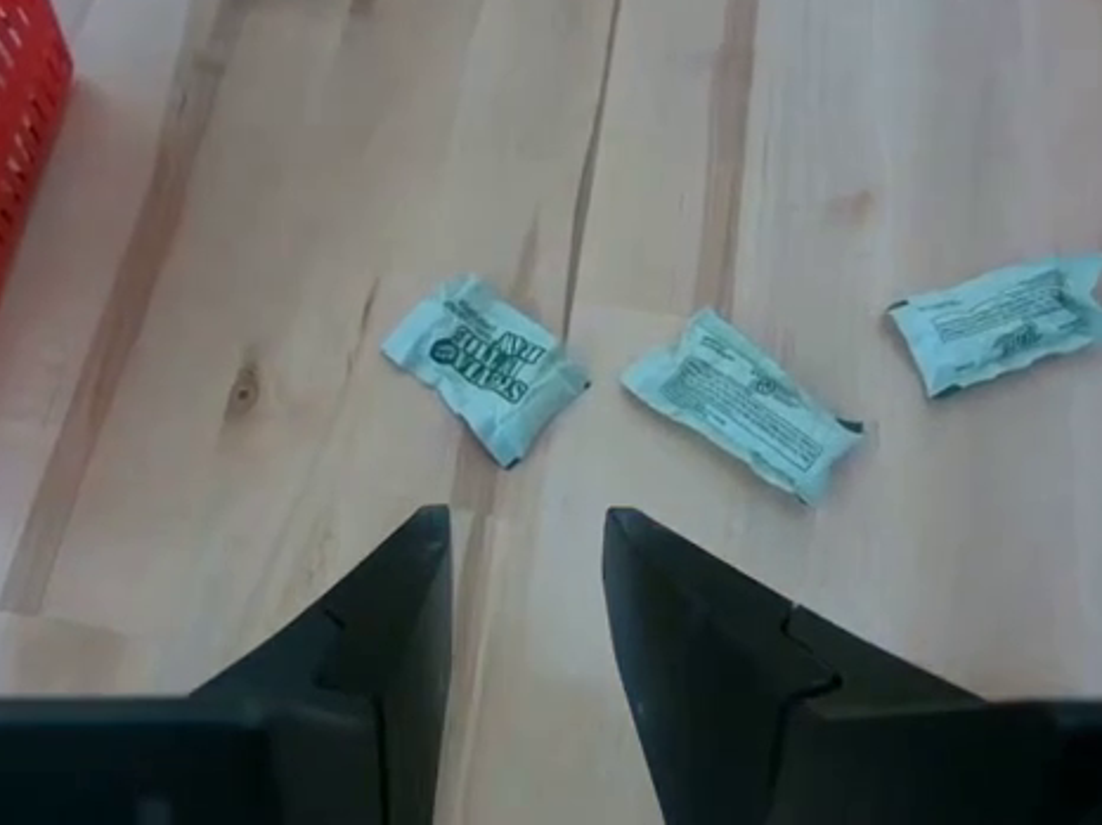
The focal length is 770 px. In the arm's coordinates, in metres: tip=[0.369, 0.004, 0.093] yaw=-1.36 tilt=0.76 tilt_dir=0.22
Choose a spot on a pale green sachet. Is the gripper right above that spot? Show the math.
Pale green sachet: pixel (467, 341)
Where the gripper would land: (508, 623)
Gap right in the image: about -0.009 m
Gap up in the image: about 0.072 m
Image right, in the arm's axes = (cos(yaw), sin(yaw)) = (cos(-1.36), sin(-1.36)) = (0.209, -0.978)
Image up, in the arm's axes = (-sin(yaw), cos(yaw)) = (0.978, 0.209)
Move = gap right * image right + gap up * image up = -0.009 * (0.209, -0.978) + 0.072 * (0.978, 0.209) = (0.069, 0.024) m
Target = tip + move = (0.369, 0.004) + (0.069, 0.024) = (0.438, 0.028) m
Length of the move = sqrt(0.069^2 + 0.024^2) = 0.073 m
Lined up (within 0.02 m)? 0.073 >= 0.02, so no
